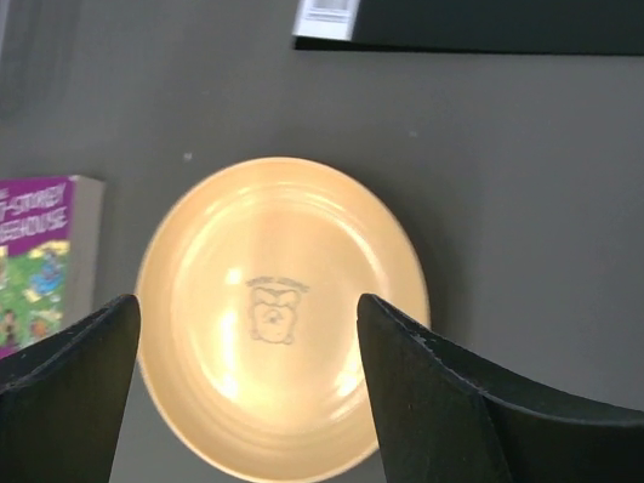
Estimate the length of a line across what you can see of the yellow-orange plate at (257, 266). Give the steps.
True size ≈ 19.5 cm
Opposite edges: (213, 465), (335, 170)
Size in the image = √((335 - 213)² + (465 - 170)²) = 319 px
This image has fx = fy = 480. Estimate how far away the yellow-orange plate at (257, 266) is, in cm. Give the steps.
Depth = focal length · true size / size in the image = 480 · 19.5 / 319 = 29.3 cm
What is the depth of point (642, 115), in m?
0.24
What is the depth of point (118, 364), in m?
0.12
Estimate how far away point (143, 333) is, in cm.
33.2
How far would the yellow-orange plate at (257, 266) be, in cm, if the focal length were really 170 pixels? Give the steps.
Depth = focal length · true size / size in the image = 170 · 19.5 / 319 = 10.4 cm
